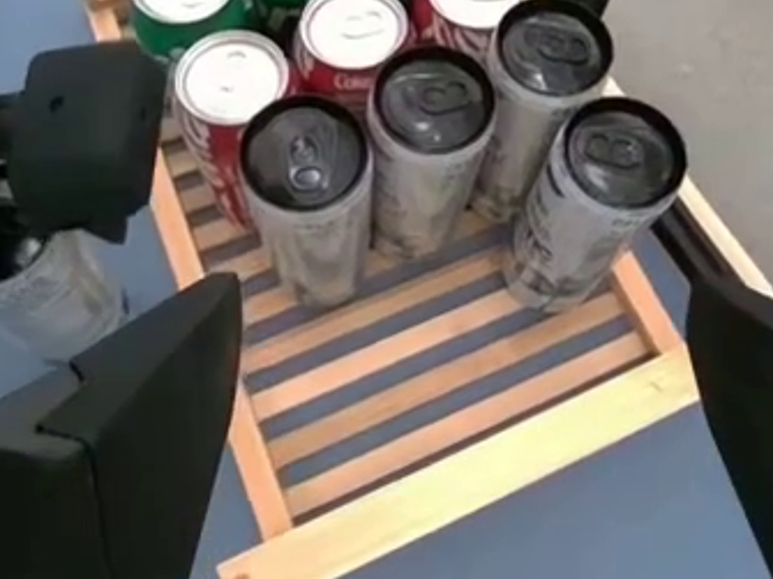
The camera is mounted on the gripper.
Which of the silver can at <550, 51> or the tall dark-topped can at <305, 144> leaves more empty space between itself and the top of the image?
the tall dark-topped can

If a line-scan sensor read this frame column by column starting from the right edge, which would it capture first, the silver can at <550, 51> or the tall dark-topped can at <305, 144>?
the silver can

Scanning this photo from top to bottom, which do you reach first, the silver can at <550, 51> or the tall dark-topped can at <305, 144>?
the silver can

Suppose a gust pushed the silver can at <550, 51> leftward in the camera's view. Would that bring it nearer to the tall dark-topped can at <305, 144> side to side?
yes

